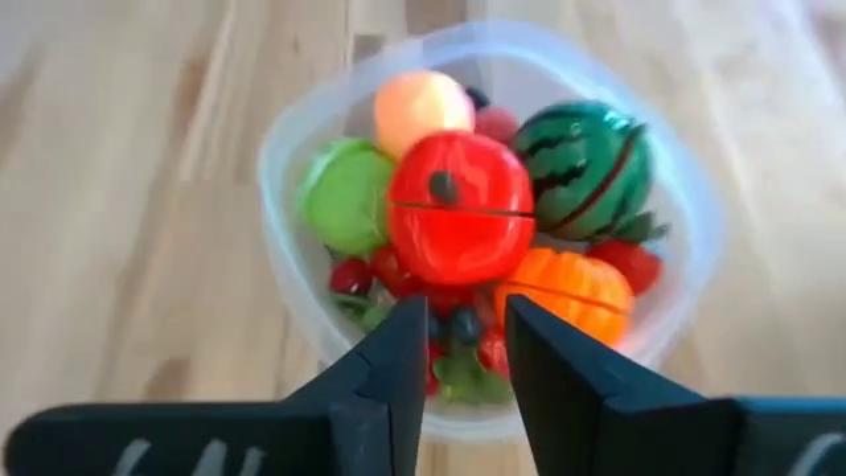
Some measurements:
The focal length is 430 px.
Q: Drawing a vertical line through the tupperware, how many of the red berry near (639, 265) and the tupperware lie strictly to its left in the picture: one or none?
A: none
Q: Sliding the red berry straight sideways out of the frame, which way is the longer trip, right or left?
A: left
